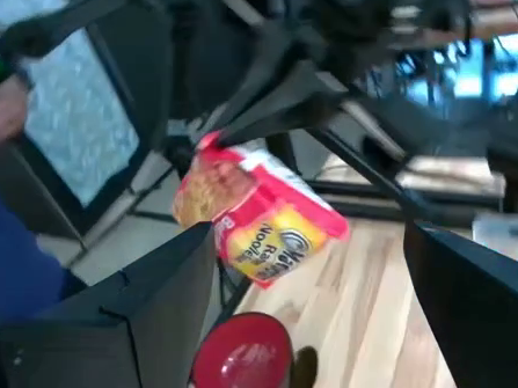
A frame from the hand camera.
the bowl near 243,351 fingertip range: 393 mm
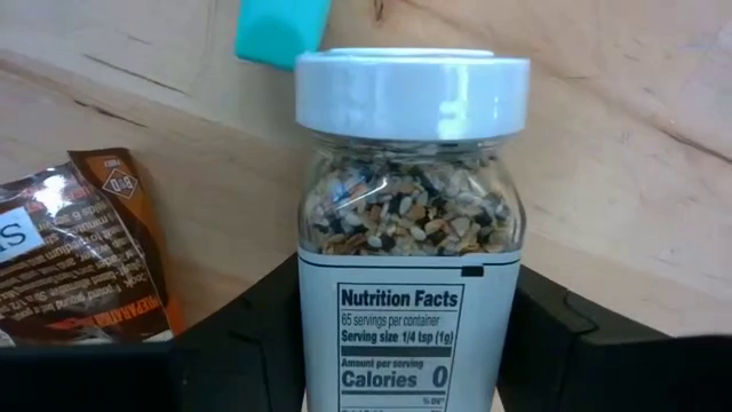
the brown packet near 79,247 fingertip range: 79 mm
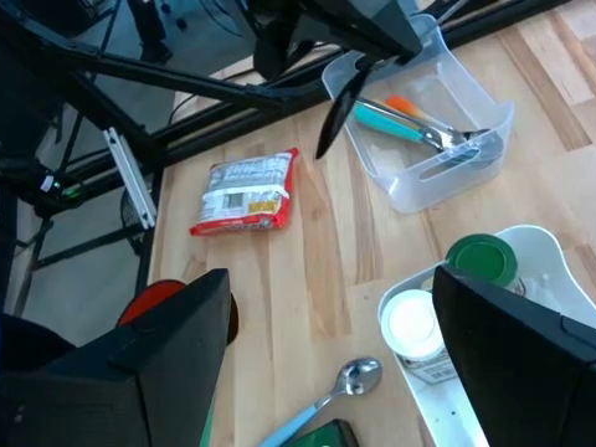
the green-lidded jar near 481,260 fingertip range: 185 mm
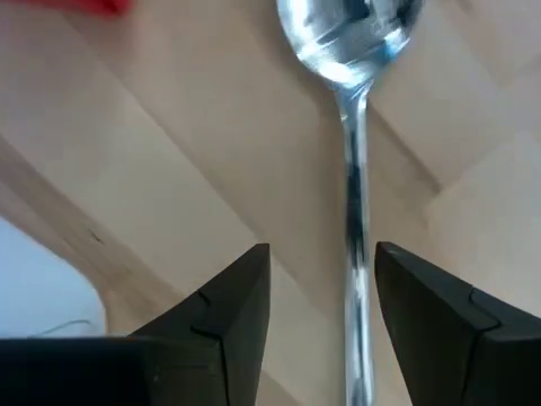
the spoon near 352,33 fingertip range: 68 mm
